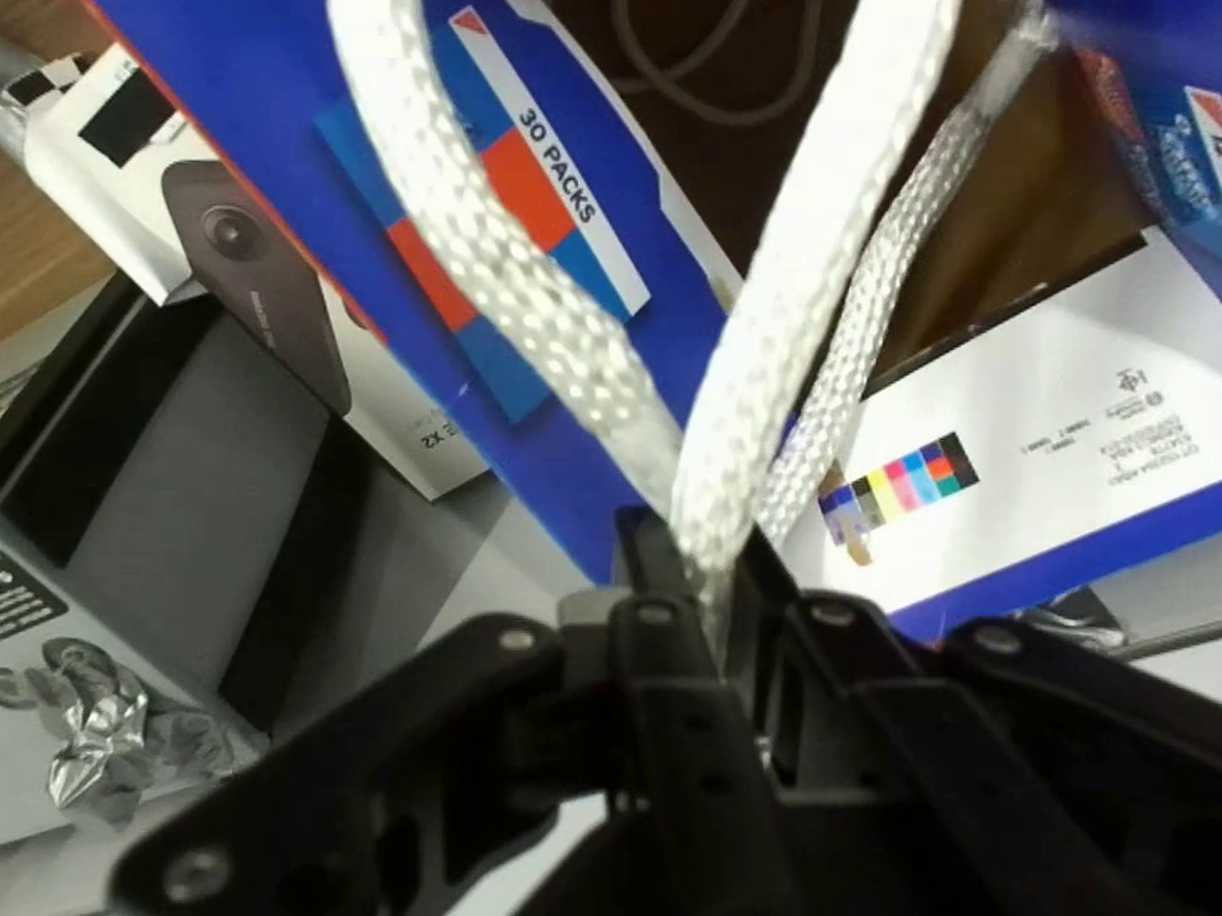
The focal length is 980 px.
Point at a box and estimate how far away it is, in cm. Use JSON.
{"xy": [121, 162], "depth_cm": 37.5}
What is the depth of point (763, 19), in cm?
37.2
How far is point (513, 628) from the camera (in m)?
0.121
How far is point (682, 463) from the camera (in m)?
0.153
